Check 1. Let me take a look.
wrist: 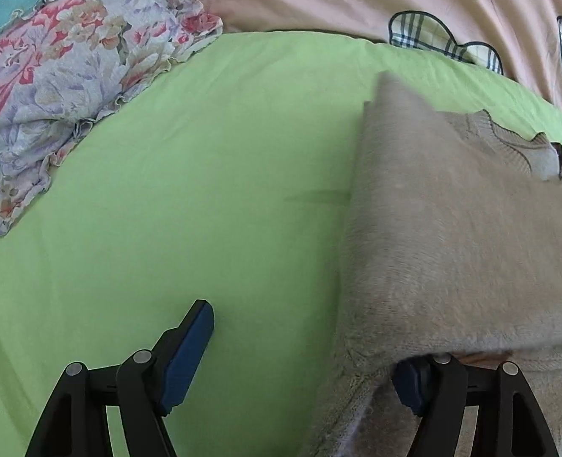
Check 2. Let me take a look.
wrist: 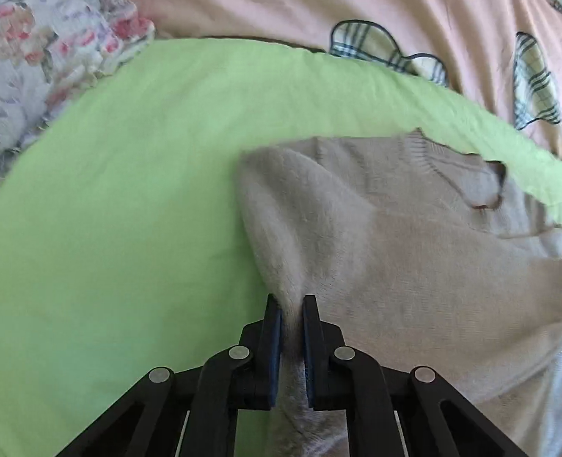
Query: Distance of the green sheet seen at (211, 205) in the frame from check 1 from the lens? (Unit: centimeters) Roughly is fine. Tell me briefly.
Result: Somewhere near 17 centimeters.
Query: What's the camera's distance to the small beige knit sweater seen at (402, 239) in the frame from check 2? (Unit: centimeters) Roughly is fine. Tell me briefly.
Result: Close to 17 centimeters.
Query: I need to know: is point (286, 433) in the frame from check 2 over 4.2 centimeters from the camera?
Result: Yes.
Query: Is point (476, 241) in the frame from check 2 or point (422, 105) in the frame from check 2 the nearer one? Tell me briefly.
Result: That would be point (476, 241) in the frame from check 2.
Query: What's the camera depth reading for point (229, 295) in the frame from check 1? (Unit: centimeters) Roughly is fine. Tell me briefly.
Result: Roughly 13 centimeters from the viewpoint.
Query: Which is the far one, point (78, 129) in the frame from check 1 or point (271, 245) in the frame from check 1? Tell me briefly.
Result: That's point (78, 129) in the frame from check 1.
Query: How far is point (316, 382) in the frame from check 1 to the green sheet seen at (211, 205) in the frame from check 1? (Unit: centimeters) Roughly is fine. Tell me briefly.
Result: 12 centimeters or so.
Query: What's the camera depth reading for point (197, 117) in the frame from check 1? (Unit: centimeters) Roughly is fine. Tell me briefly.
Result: About 22 centimeters from the camera.
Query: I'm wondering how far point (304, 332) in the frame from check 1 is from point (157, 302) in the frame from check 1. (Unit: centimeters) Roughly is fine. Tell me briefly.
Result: About 8 centimeters apart.
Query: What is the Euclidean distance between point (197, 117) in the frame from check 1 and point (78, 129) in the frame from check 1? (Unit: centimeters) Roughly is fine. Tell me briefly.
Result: 17 centimeters
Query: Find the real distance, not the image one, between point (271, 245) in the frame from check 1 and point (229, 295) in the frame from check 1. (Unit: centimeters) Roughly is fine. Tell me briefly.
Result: Approximately 4 centimeters.
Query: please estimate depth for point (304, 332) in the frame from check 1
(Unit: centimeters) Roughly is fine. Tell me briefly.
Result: About 12 centimeters.
